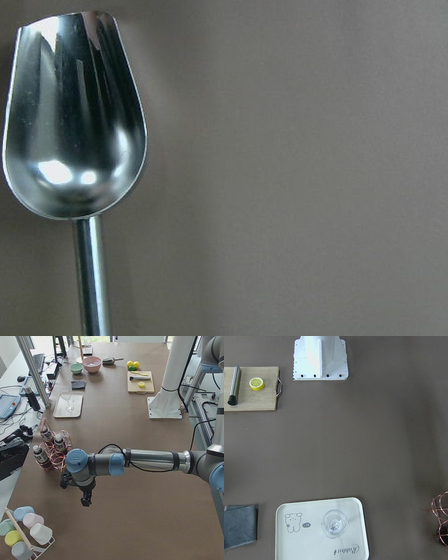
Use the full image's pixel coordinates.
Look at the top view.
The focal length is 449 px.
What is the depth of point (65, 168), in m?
0.313
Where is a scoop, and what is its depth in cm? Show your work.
Position in the image: (73, 120)
Endpoints: (4, 166), (137, 180)
Apparent span = √((137 - 4)² + (180 - 166)²) = 134 px
Physical span ≈ 8.8 cm
Depth = focal length · physical span / apparent span = 449 · 8.8 / 134 = 29.5 cm
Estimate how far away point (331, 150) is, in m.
0.344
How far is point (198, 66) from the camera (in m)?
0.340
